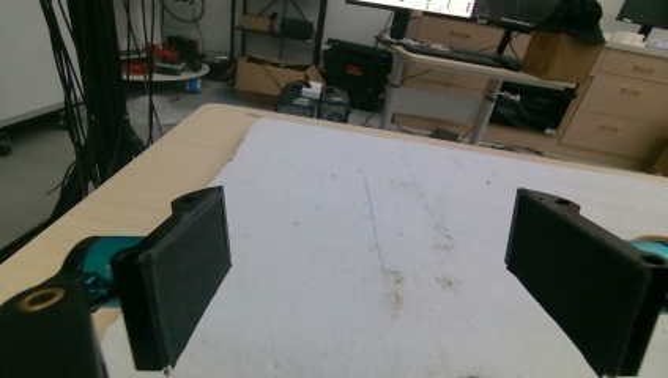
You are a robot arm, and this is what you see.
The point at <503, 342> — depth? A rough figure will do. 198 millimetres.
Depth estimate for the point at <178, 186>, please. A rough figure will do. It's about 303 millimetres away.
Which one is closer to the lens, the point at <361, 48> or the point at <583, 296>, in this image? The closer one is the point at <583, 296>.
